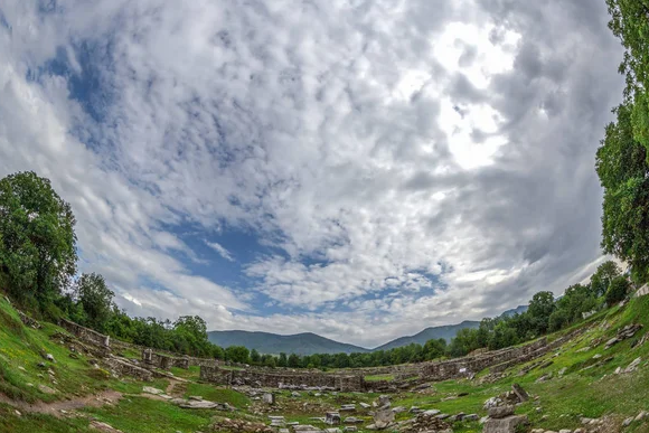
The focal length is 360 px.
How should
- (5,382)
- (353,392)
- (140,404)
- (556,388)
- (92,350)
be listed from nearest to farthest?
(5,382), (556,388), (140,404), (92,350), (353,392)

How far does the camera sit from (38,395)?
18.0m

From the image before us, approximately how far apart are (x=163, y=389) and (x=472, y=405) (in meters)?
29.2

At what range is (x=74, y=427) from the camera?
15971mm

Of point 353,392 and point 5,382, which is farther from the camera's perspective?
point 353,392

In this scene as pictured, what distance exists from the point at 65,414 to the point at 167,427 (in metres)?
6.66

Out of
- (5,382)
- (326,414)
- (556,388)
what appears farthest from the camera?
(326,414)

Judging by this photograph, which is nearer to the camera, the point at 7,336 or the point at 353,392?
the point at 7,336

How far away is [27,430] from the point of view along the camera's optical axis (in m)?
13.7

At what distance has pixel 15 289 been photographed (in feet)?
153

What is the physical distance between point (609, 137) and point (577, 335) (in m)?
41.2

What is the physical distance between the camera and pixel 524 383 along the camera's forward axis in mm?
31980

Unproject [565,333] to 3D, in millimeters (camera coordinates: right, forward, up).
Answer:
(47788, 71373, -23249)

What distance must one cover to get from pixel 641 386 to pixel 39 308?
2656 inches

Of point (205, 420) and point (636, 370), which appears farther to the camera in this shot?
point (205, 420)

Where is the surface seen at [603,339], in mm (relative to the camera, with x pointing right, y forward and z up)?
(25037, 32333, -11022)

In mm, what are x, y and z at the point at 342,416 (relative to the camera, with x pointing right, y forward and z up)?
(1766, 34688, -19364)

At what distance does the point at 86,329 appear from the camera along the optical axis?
56.6 meters

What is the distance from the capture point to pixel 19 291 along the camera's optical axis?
1860 inches

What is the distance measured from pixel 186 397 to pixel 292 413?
35.2 feet

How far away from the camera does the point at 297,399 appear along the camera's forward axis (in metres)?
43.7

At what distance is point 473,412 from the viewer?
80.4 feet

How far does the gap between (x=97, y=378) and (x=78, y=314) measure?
144 ft
